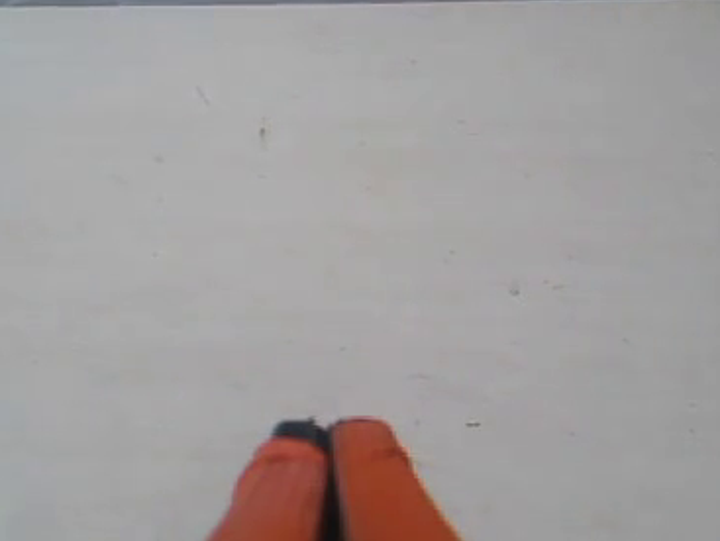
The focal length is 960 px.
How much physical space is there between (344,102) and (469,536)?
0.991 feet

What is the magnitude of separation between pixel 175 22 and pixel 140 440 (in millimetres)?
377

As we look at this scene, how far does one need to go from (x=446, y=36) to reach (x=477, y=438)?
1.124ft

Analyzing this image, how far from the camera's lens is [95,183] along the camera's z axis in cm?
49.1

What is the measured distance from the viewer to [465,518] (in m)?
0.324

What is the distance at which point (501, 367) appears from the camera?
379 millimetres

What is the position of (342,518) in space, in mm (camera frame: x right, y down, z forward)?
(-2, 25, 98)

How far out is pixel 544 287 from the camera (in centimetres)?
41.8

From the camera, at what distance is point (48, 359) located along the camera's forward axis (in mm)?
388

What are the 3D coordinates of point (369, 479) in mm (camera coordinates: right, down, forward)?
(1, 21, 100)

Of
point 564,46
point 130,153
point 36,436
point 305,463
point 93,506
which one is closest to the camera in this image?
point 305,463

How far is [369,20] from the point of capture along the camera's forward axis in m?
0.643

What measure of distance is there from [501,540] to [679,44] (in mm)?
394

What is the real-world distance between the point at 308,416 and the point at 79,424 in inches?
3.36

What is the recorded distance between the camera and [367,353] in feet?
1.268

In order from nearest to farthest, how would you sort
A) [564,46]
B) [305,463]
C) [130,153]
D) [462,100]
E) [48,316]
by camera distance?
[305,463] → [48,316] → [130,153] → [462,100] → [564,46]

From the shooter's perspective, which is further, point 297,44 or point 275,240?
point 297,44

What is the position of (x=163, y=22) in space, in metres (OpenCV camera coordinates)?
(-0.133, -0.169, 0.650)

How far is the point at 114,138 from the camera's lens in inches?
20.82

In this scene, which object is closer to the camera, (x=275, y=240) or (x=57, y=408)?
(x=57, y=408)

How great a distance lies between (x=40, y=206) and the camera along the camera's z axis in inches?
18.76

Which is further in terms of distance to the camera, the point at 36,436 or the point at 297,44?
the point at 297,44

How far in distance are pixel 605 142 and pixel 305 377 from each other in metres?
0.230
